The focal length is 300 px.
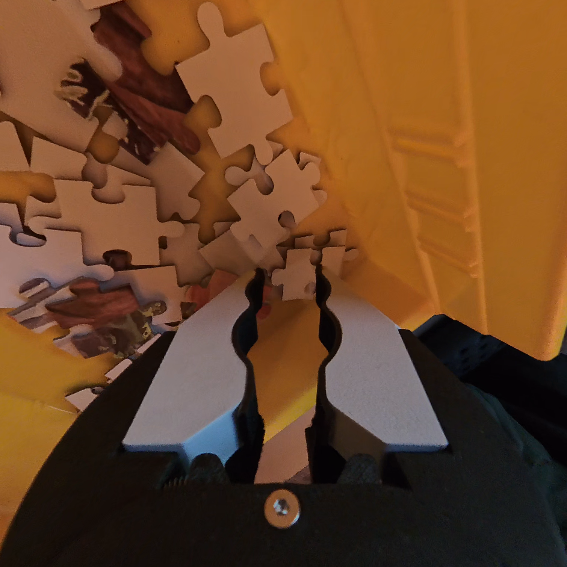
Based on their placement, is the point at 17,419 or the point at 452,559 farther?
the point at 17,419

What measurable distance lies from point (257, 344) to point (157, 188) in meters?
0.105

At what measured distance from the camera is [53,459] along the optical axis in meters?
0.061

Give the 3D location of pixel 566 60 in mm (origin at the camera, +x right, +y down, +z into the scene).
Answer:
(46, -36, 50)

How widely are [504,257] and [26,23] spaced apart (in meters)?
0.152

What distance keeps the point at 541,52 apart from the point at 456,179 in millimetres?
35

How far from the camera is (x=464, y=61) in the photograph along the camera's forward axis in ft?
0.205

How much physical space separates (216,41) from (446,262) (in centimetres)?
11.3

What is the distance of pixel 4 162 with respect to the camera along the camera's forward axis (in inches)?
3.96

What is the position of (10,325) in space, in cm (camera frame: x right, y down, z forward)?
(-11.2, 1.8, 12.7)

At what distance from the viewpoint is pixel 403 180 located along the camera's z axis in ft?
0.341

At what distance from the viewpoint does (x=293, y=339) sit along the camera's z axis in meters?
0.177

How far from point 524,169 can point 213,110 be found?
101 millimetres

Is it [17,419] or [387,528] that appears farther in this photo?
[17,419]

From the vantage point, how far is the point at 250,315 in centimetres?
10.3

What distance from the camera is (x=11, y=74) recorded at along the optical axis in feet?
0.303

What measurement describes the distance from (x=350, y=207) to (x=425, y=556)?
0.452 feet

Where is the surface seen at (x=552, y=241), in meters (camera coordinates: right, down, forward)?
(0.068, -0.010, 0.075)

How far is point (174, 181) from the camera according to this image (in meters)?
0.122

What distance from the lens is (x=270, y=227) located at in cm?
14.4
